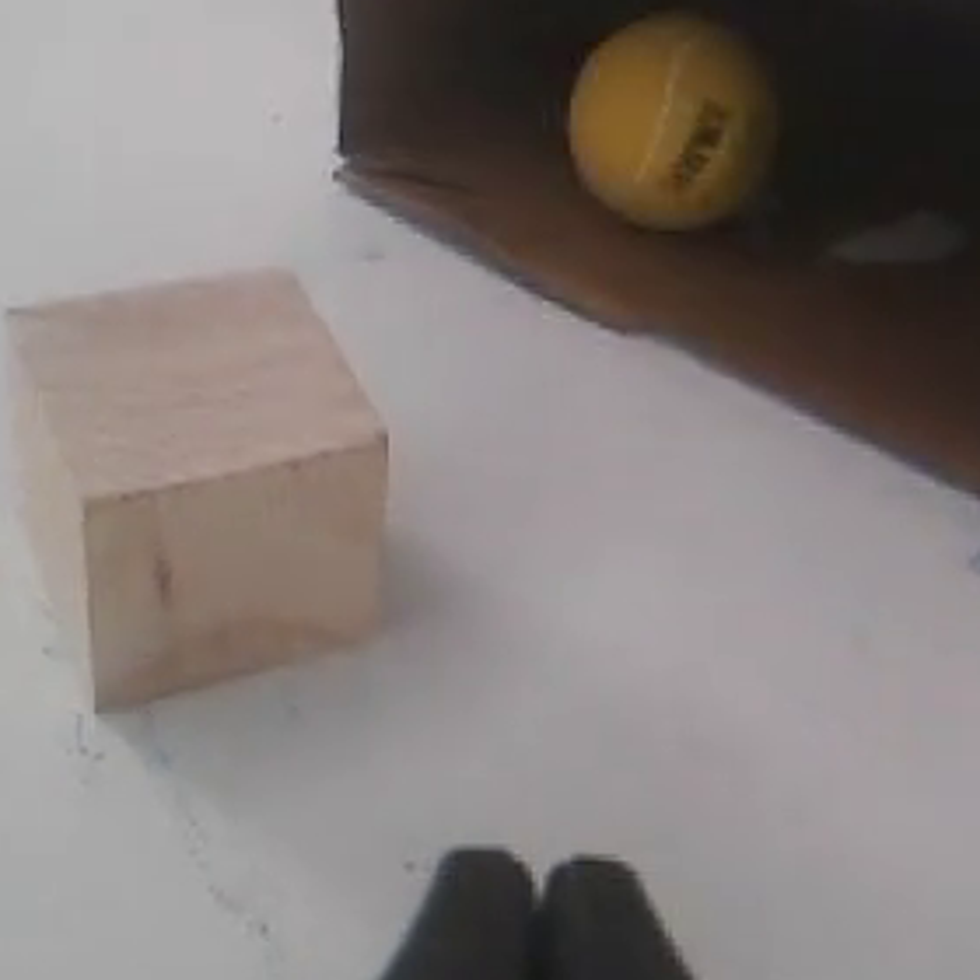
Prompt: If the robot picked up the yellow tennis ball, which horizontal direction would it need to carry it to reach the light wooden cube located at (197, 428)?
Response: Left

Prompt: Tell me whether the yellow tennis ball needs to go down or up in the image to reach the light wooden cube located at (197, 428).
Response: Down

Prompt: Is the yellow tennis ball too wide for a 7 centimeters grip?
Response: Nope

